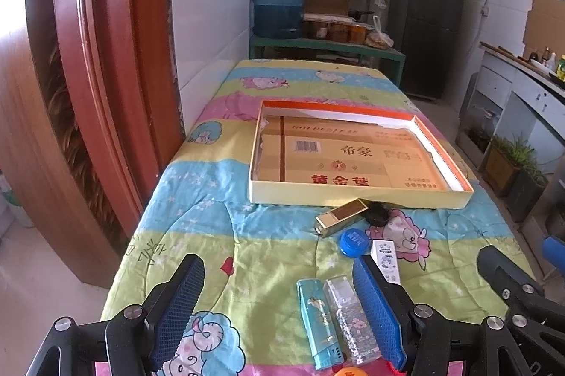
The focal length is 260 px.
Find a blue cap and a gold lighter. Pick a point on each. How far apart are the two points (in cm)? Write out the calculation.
Blue cap: pixel (355, 242), depth ≈ 24.9 cm
Gold lighter: pixel (329, 223), depth ≈ 26.3 cm
Gap across the image ≈ 3.0 cm
Depth gap = 26.3 - 24.9 = 1.4 cm
Straight-line distance = √(gap across the image² + depth gap²) = √(3.0² + 1.4²) = 3.3 cm
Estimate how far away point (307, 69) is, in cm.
74.1
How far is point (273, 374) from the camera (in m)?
0.163
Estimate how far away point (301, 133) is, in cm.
41.5
